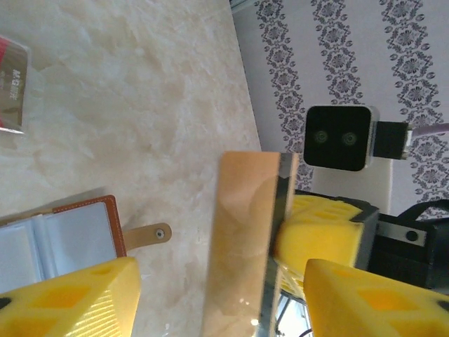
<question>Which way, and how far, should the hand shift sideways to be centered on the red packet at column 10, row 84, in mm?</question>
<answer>left 169</answer>
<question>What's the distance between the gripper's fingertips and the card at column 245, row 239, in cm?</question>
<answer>1.9</answer>
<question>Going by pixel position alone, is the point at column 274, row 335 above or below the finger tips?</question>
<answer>Below.</answer>
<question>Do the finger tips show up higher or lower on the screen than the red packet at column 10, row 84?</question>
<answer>Lower.</answer>
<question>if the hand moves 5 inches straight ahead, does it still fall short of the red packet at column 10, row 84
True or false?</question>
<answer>True.</answer>
